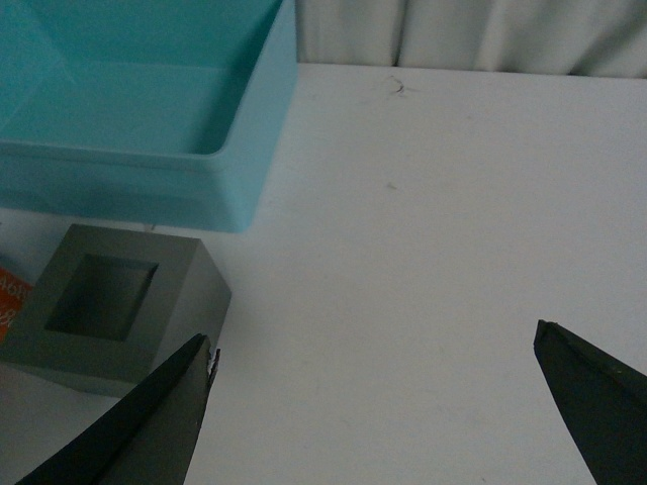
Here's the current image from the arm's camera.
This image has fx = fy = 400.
[INFO] axial distance tip to the rectangular-recess cube at pixel (111, 318) (inches): 4.1
[INFO] the rectangular-recess cube at pixel (111, 318) left-right relation to gripper: left
